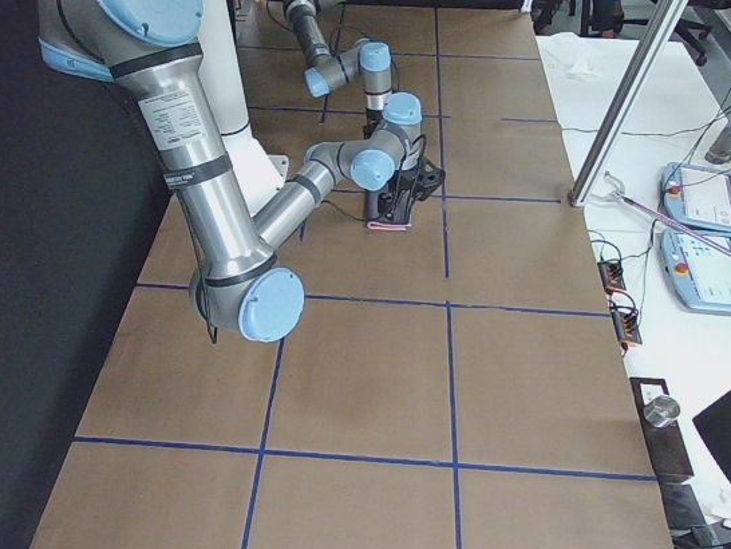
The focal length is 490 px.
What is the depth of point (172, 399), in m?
1.087
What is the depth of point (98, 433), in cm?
104.2
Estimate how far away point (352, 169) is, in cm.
96.3
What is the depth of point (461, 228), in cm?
139.0
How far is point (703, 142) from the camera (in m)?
1.771
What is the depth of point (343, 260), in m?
1.316
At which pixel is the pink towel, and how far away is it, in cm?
(374, 225), 137.8 cm
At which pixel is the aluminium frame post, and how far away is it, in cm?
(659, 20), 102.0 cm
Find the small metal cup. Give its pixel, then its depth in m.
(660, 411), 1.078 m
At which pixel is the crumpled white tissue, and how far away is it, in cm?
(580, 71), 203.7 cm
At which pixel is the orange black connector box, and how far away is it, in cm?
(611, 272), 138.1 cm
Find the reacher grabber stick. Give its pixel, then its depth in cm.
(619, 194), 159.4 cm
